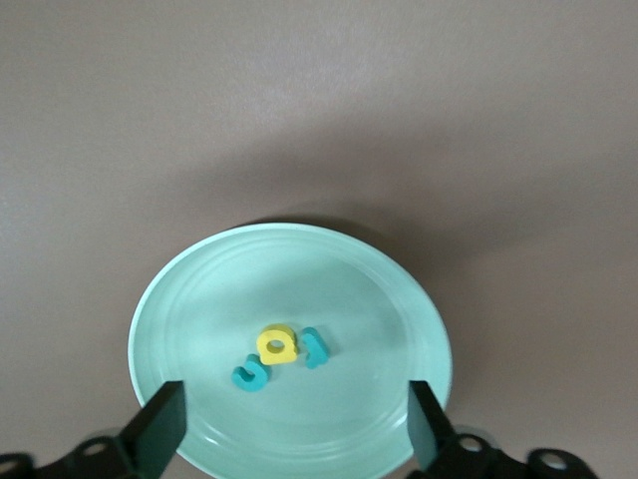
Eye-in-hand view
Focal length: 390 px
How much distance separates the camera from the green plate @ (199,289)?
[a] 458mm
[b] 231mm
Answer:
b
What distance separates the point at (240,409) from the camera?
[a] 159mm
[b] 263mm
Answer:
b
How far are the green plate @ (199,289) and the point at (240,409) from each other?
[a] 217mm
[b] 93mm
[c] 142mm
Answer:
b
Along the viewing direction, how far away is the point at (245,47)?
[a] 202mm
[b] 1723mm
[c] 412mm
[d] 843mm
Answer:
a
how far away is the point at (346,357) from the point at (229,452)
[a] 222mm
[b] 155mm
[c] 108mm
[d] 319mm
Answer:
c
